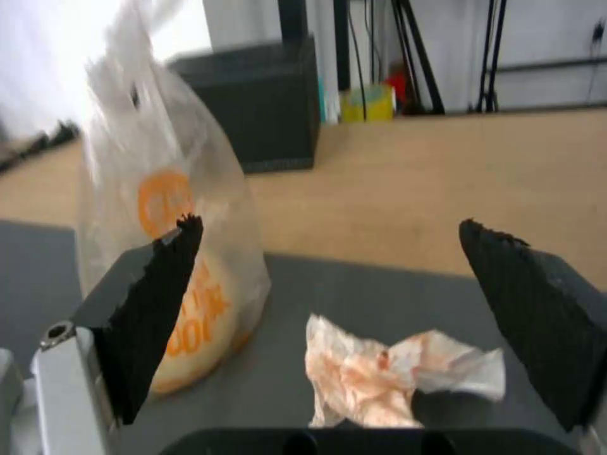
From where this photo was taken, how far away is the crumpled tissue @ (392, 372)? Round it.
approx. 0.15 meters
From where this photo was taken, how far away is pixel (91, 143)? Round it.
approx. 0.14 meters
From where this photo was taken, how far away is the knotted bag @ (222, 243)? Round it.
approx. 0.18 meters
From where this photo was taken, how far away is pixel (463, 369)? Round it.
approx. 0.15 meters
